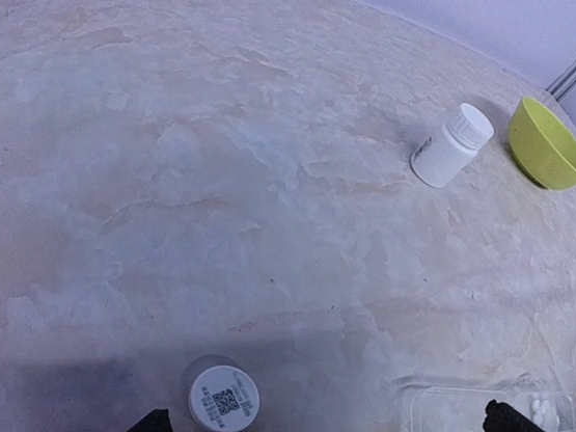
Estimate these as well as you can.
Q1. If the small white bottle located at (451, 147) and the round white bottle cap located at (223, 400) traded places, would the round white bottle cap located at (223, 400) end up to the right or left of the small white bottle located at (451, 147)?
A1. right

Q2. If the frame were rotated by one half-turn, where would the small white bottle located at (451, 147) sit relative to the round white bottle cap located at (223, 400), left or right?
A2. left

